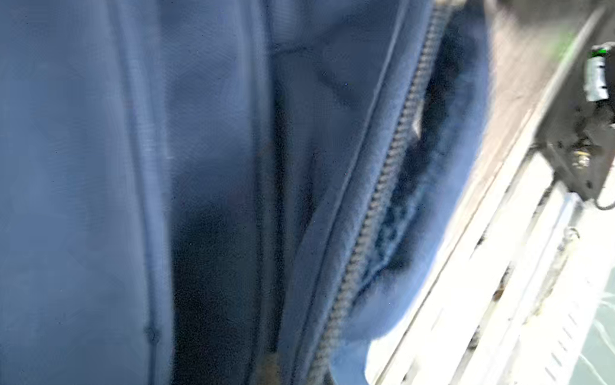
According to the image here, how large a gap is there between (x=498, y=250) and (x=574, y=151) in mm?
109

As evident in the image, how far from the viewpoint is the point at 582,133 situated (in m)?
0.330

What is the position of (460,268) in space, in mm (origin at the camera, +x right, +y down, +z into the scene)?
(101, 46, 275)

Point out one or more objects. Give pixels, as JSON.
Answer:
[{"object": "zip", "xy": [376, 197]}]

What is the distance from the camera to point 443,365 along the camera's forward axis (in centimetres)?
26.1

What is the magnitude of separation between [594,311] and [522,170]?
0.383 feet

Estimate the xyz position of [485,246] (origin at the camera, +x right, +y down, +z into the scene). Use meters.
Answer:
(0.123, 0.034, 0.287)

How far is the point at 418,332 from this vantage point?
0.255m

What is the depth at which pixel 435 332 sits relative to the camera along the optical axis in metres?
0.261

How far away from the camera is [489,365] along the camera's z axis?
27.7 cm

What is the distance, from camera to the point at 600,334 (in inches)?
12.81

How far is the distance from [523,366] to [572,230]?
0.107 meters

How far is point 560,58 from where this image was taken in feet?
1.118

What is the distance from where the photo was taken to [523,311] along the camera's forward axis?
294mm
